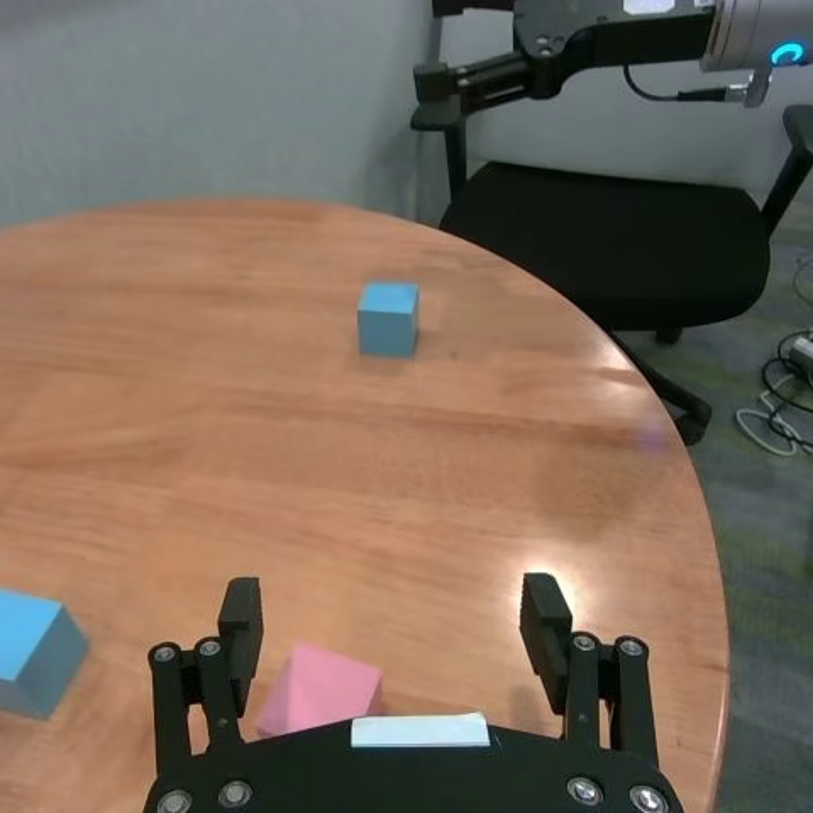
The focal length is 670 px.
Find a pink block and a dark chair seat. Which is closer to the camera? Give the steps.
Pink block: at (326, 686), depth ≈ 20.5 cm
Dark chair seat: at (652, 254), depth ≈ 105.9 cm
Comparison: 20.5 < 105.9
Closer to the camera: pink block
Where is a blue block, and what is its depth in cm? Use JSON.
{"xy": [16, 656], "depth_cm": 21.9}
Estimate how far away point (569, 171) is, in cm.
130.3
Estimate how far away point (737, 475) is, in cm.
128.5
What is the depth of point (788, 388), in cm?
145.4
